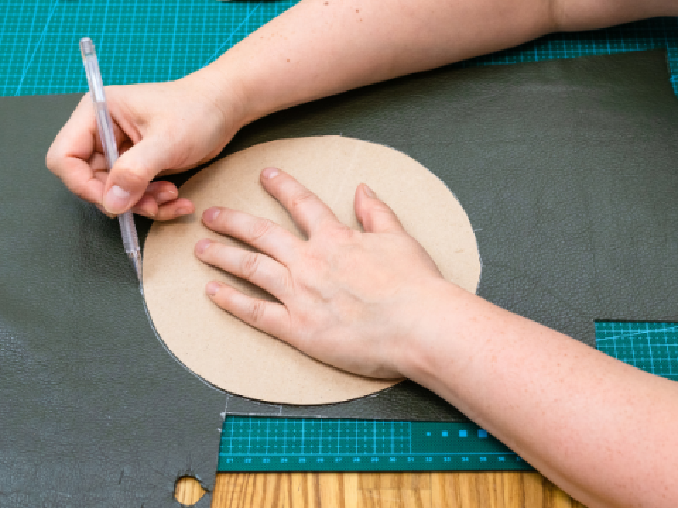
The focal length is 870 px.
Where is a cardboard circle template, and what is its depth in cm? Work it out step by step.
Position in the image: (245, 191)
Edge pixels: (163, 337), (431, 174)
Size in pixels = √((431 - 163)² + (337 - 174)²) = 314 px
True size ≈ 18.3 cm
Distance = focal length · true size / size in pixels = 870 · 18.3 / 314 = 50.7 cm
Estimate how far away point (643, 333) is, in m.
0.500
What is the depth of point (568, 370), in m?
0.428
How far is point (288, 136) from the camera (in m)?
0.546
